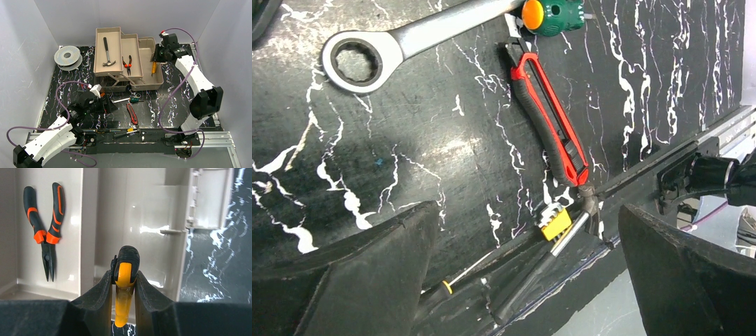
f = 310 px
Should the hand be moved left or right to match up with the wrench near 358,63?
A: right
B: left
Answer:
B
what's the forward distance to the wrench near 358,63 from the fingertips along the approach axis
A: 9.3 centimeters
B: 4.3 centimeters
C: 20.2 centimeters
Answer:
A
